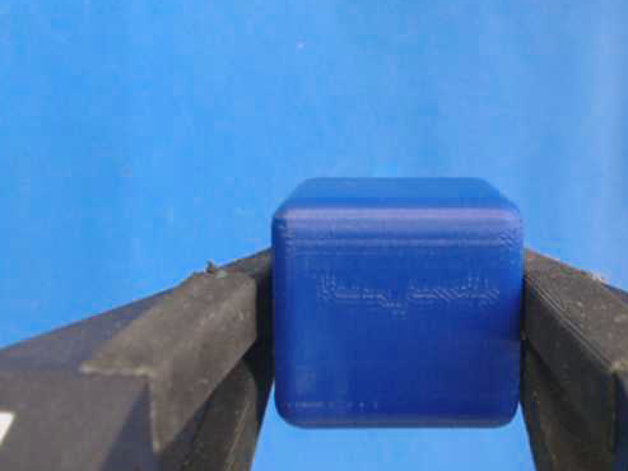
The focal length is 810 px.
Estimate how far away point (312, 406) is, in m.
0.134
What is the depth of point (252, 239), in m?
0.295
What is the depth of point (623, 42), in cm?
29.5
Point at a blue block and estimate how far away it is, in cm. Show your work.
Pixel: (399, 270)
Edges: (274, 302), (520, 302)
Size in the image = 520 - 274 = 246 px
Actual size ≈ 4.0 cm
Depth = focal length · actual size / size in the image = 810 · 4.0 / 246 = 13.2 cm
